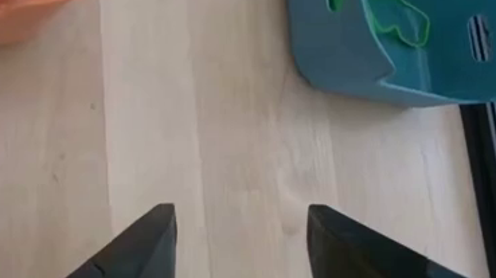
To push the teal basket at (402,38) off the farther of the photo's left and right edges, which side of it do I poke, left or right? right
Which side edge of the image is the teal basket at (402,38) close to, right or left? right
